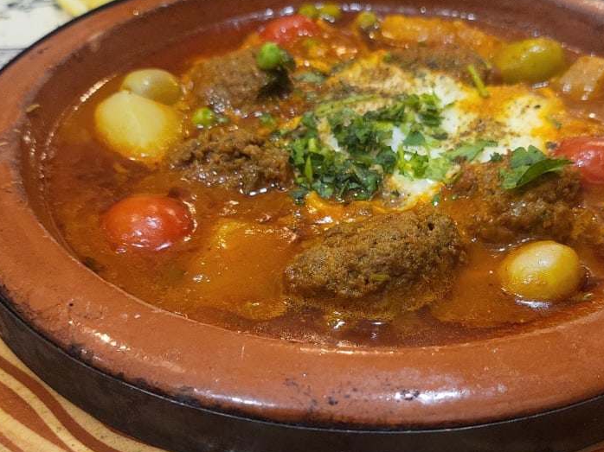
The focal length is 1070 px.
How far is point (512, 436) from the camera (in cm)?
22.2
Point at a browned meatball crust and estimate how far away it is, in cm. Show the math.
Location: (378, 264)
Edges: (285, 284), (462, 245)
Apparent span = √((462 - 285)² + (284 - 245)²) = 181 px
Real span ≈ 4.5 cm
Distance = focal length × real span / apparent span = 1070 × 4.5 / 181 = 26.6 cm
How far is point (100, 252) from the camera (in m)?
0.277
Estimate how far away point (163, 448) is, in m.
0.235
